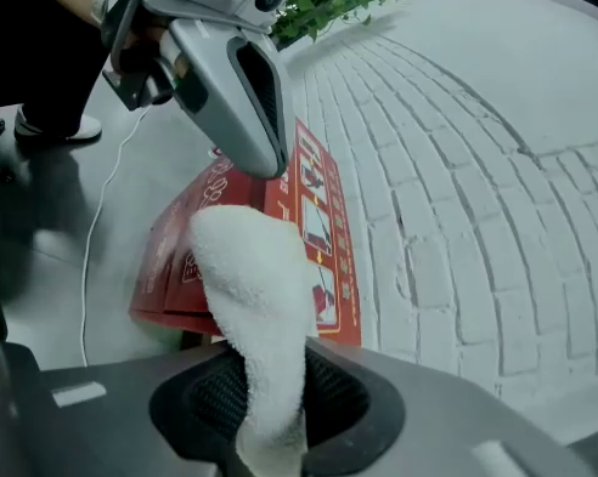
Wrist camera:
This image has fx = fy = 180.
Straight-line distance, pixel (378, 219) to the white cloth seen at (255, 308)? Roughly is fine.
34 centimetres

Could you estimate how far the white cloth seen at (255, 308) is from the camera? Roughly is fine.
8 centimetres

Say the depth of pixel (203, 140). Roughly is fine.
81 centimetres

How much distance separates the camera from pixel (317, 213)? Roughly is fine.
23 centimetres

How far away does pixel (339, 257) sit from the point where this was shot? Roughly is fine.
24 centimetres

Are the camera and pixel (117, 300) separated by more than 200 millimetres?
yes

